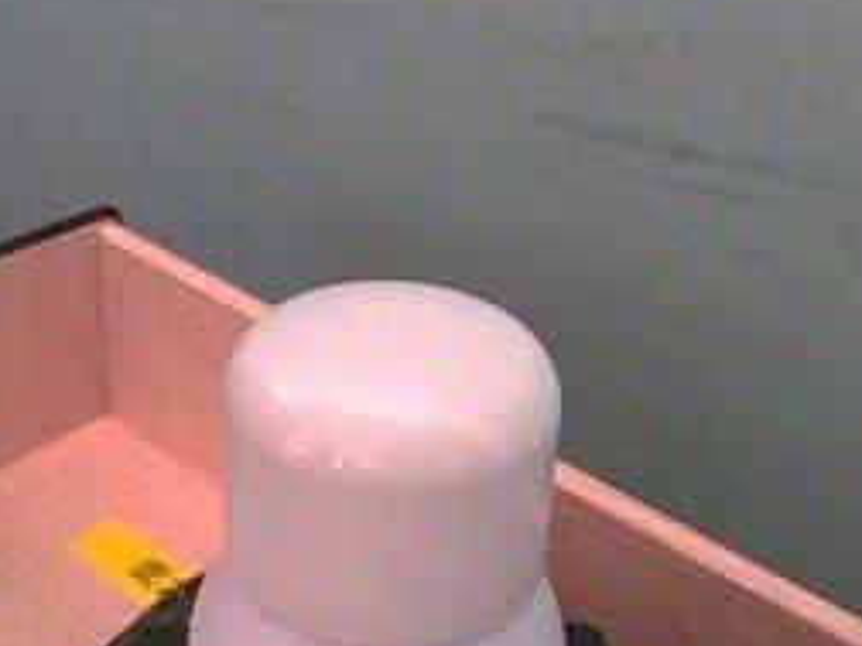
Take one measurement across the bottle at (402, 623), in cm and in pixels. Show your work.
True span ~ 3.8 cm
Edges: (192, 626), (558, 621)
Apparent span = sqrt((558 - 192)**2 + (626 - 621)**2) = 366 px
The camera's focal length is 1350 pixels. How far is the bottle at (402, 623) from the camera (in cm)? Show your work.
Depth = focal length * true span / apparent span = 1350 * 3.8 / 366 = 14.0 cm
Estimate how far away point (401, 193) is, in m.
0.353
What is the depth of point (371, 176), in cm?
35.6
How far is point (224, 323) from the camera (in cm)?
29.2
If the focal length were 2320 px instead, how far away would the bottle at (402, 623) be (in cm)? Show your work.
Depth = focal length * true span / apparent span = 2320 * 3.8 / 366 = 24.1 cm
